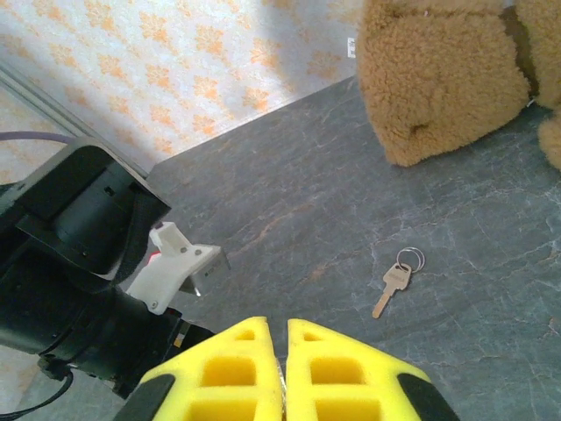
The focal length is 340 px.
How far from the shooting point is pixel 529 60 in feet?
0.875

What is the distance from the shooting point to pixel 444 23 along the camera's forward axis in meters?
0.268

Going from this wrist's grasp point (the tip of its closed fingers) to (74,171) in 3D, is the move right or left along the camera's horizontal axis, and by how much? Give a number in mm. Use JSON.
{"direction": "left", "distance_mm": 117}

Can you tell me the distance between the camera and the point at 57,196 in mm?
186

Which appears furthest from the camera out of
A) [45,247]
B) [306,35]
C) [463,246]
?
[306,35]

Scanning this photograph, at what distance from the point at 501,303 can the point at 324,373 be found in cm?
22.2

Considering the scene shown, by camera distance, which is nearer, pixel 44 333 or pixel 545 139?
pixel 44 333

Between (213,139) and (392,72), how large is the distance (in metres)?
0.507

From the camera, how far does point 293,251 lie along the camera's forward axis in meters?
0.390

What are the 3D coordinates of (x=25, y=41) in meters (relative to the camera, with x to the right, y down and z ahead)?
(-0.480, -0.309, 0.632)

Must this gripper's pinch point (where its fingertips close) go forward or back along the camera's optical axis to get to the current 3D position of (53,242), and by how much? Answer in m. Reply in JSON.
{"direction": "forward", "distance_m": 0.091}

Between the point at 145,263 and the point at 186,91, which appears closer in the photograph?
the point at 145,263

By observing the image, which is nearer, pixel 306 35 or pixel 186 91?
pixel 306 35

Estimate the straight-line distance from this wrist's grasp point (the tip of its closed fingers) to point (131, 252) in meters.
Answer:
0.152

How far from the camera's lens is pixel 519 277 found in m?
0.241

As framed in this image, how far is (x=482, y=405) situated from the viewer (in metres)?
0.212

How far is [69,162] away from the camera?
0.186 meters

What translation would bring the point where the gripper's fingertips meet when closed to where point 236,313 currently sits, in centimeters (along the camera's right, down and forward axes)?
(-5.4, 8.4, 29.1)

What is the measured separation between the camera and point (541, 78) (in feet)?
0.880

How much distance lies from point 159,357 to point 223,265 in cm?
9.1

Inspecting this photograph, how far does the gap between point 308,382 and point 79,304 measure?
0.656 ft

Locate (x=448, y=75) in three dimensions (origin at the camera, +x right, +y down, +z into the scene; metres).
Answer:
(0.131, -0.105, 0.271)

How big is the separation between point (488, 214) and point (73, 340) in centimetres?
31.6

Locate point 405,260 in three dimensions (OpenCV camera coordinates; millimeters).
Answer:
(107, 46, 301)

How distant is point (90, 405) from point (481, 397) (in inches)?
18.09

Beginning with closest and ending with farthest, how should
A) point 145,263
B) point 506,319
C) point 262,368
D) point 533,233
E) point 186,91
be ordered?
point 262,368
point 506,319
point 533,233
point 145,263
point 186,91

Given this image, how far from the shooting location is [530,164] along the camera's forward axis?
28.4 centimetres
